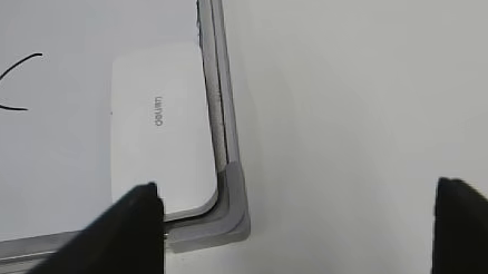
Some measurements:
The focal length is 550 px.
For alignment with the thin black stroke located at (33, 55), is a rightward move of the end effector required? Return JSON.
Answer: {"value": false}
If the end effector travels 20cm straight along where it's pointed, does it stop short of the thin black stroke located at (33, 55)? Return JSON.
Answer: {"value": true}
